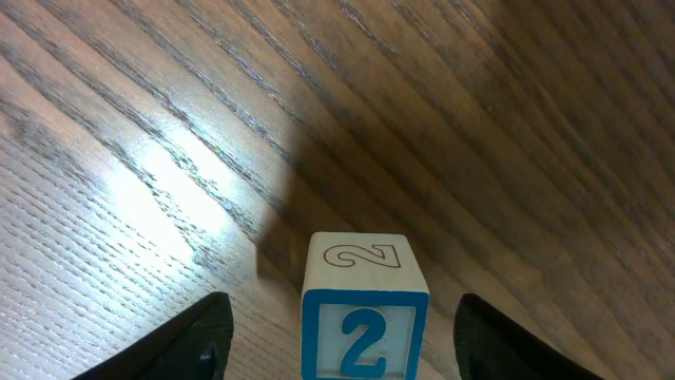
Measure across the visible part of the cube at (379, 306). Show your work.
Real span: about 2.9 cm
Edges: (302, 306), (427, 306)
Span in pixels = 427 - 302 = 125 px
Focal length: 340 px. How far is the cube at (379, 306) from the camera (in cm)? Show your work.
Depth = focal length * real span / span in pixels = 340 * 2.9 / 125 = 7.9 cm
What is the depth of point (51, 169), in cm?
9.9
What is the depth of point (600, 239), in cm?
10.9
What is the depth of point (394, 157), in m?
0.10
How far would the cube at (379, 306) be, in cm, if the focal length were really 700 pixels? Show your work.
Depth = focal length * real span / span in pixels = 700 * 2.9 / 125 = 16.2 cm
